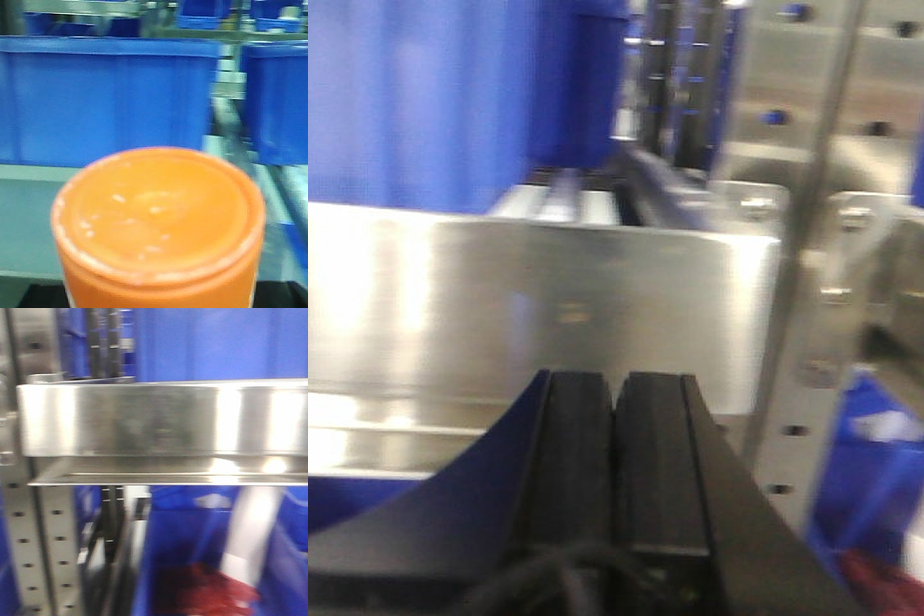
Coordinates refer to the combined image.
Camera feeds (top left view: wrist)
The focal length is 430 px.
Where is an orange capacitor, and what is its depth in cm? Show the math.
Location: (157, 217)
Opposite edges: (64, 282), (255, 282)
Size in the image = 255 - 64 = 191 px
Physical size ≈ 3.8 cm
Distance from the camera = focal length × physical size / size in the image = 430 × 3.8 / 191 = 8.6 cm
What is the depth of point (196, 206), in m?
0.089
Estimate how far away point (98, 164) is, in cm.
10.1
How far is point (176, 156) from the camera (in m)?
0.102
